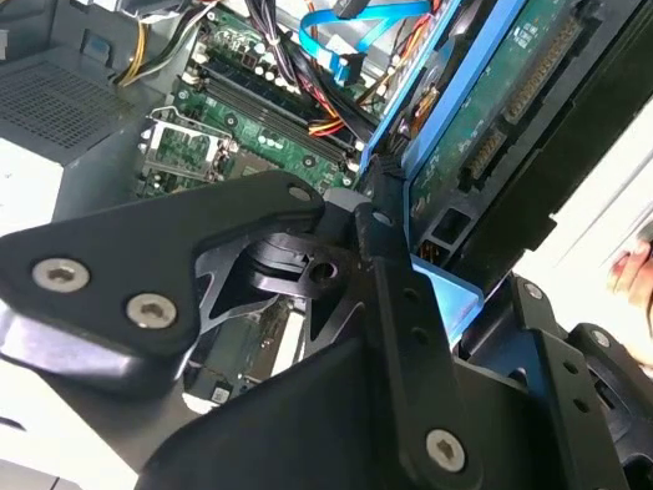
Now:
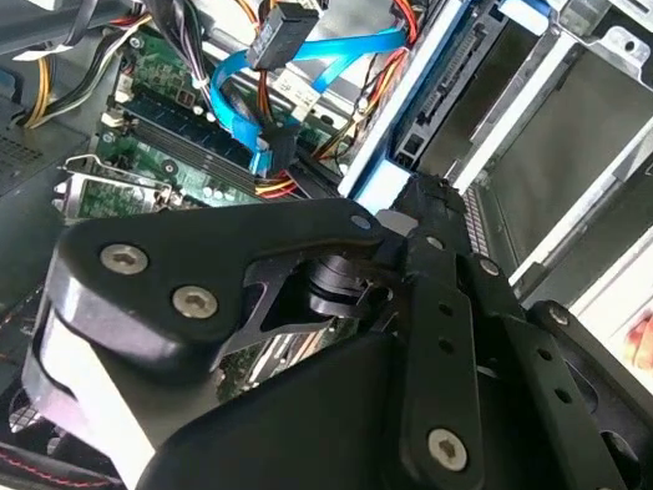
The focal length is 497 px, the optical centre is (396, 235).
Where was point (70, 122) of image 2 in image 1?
[151, 84]
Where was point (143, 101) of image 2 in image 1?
[216, 63]
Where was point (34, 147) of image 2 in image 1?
[128, 100]
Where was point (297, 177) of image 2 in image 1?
[344, 118]
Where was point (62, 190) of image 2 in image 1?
[147, 136]
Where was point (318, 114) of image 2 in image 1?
hidden
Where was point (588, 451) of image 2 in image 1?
on the gripper
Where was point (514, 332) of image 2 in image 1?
on the gripper
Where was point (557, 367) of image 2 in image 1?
on the gripper
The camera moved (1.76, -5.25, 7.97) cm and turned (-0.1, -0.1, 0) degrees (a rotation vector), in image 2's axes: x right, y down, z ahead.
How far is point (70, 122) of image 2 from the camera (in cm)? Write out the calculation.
Match in image 1: (151, 84)
Lens distortion: small
With the camera's turn undone = (151, 84) rotated by (0.1, 0.1, 0) degrees = (152, 83)
Parallax in x = 152 - 70 = 82 px
Pixels from centre = 152 - 396 = -244 px
Depth = (focal length * move right - pixels from centre * move ahead) / parallax = (497 * 1.76 - (-244) * 7.97) / 82 = (874.72 - (-1944.68)) / 82 = 2819.4 / 82 = 34.4 cm
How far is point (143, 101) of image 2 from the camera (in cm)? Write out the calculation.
Match in image 1: (216, 63)
Lens distortion: small
With the camera's turn undone = (216, 63) rotated by (0.1, 0.1, 0) degrees = (217, 62)
Parallax in x = 217 - 143 = 74 px
Pixels from centre = 217 - 396 = -179 px
Depth = (focal length * move right - pixels from centre * move ahead) / parallax = (497 * 1.76 - (-179) * 7.97) / 74 = (874.72 - (-1426.63)) / 74 = 2301.35 / 74 = 31.1 cm
